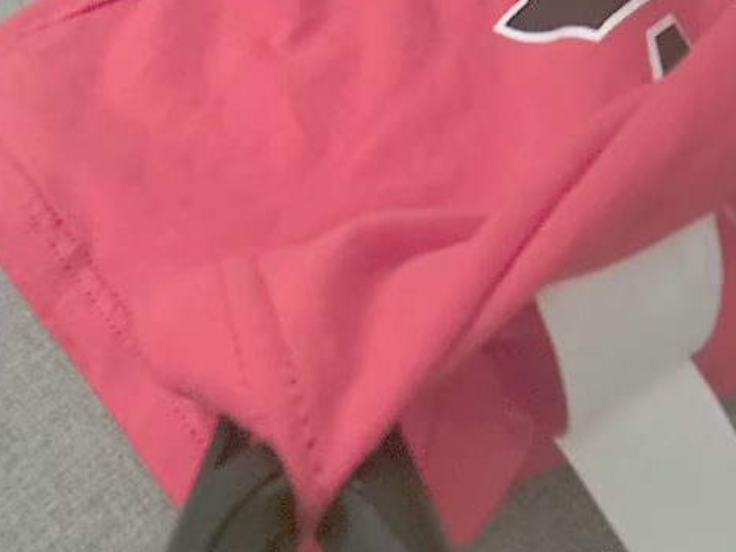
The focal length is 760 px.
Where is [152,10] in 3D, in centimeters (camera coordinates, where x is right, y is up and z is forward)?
(-6.3, 7.8, 21.8)

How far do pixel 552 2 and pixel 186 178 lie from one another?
99mm

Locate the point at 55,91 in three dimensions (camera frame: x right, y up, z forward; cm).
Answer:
(-8.7, 5.1, 20.5)

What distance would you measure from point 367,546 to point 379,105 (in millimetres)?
135

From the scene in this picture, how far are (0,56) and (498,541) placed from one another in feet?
0.62

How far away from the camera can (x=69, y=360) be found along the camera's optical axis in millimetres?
172

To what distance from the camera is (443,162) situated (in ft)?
0.58

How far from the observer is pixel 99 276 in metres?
0.17

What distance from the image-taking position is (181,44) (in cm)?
21.0

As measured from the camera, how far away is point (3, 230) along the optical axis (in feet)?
0.59

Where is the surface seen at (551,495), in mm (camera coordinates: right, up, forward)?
(35, -42, 148)

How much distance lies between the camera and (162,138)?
0.19m

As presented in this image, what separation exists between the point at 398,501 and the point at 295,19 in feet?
0.53

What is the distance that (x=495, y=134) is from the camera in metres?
0.18

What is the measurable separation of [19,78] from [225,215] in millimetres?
84

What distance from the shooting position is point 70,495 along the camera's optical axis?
0.15 metres

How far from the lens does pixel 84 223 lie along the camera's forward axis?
17.6 centimetres
